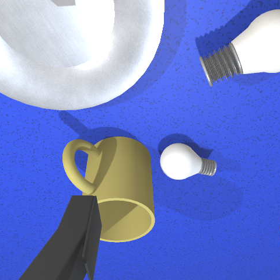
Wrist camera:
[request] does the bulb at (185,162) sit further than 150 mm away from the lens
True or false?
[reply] true
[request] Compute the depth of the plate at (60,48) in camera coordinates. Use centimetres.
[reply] I'd estimate 24.2 cm.
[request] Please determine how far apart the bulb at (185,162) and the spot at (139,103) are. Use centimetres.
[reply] roughly 7.1 cm
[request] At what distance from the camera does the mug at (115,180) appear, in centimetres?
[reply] Roughly 26.4 cm from the viewpoint.
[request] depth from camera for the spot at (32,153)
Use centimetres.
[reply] Approximately 32.1 cm.
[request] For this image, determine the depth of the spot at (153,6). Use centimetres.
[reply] It's roughly 21.4 cm from the lens.
